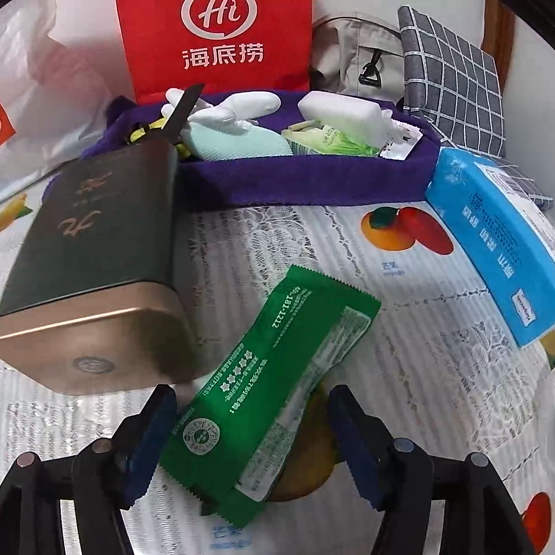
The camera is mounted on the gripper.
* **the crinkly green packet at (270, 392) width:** 0.04 m.
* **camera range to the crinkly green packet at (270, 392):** 0.11 m.
